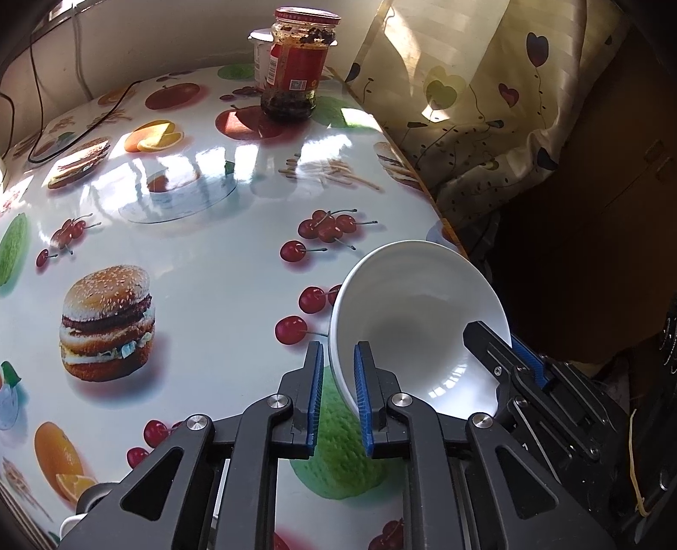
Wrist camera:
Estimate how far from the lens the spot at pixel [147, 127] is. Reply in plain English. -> It's roughly 21.1 cm from the lens.
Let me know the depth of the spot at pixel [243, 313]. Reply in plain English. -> The camera is 16.0 cm from the spot at pixel [243, 313].
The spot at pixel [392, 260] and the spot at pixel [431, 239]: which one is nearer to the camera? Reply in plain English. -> The spot at pixel [392, 260] is in front.
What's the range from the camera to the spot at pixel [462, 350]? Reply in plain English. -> Around 15.1 cm.
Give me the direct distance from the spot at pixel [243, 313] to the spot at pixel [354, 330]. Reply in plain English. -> About 7.3 cm apart.
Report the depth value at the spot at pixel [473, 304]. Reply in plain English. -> About 15.0 cm.
